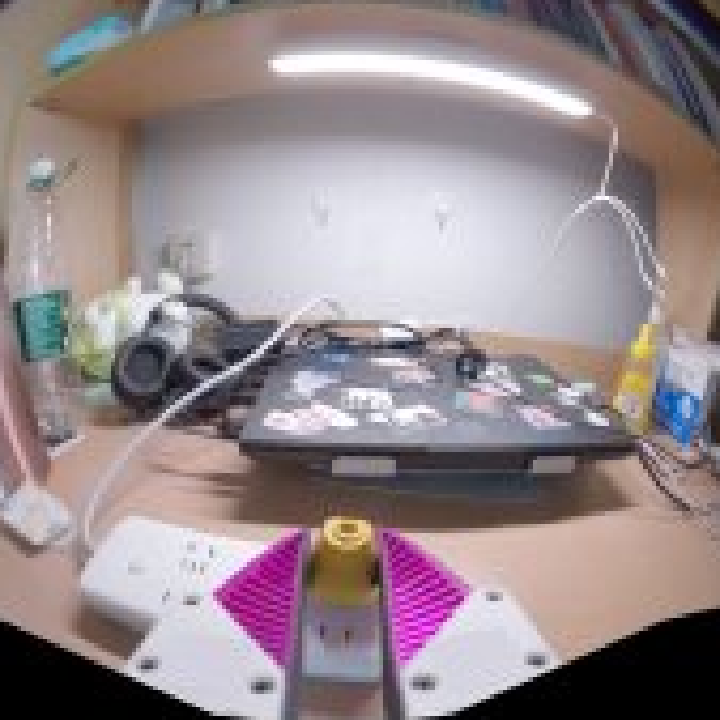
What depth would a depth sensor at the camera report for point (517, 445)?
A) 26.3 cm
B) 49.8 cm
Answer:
A) 26.3 cm
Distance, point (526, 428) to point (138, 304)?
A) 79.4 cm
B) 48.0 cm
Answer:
B) 48.0 cm
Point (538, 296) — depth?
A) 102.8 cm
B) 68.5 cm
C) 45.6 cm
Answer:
B) 68.5 cm
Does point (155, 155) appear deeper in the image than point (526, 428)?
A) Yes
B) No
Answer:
A) Yes
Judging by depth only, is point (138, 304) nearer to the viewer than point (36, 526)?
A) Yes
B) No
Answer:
B) No
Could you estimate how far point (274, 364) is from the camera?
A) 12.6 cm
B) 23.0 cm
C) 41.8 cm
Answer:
C) 41.8 cm
